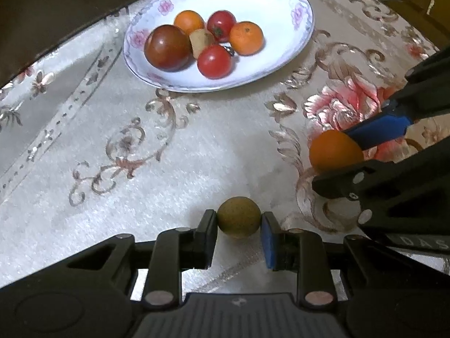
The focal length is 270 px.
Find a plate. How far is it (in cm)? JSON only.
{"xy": [267, 1], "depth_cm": 25.6}
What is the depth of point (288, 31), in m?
0.23
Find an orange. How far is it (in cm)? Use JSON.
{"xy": [247, 39], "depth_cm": 21.6}
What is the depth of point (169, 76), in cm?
22.4
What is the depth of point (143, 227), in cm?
18.0
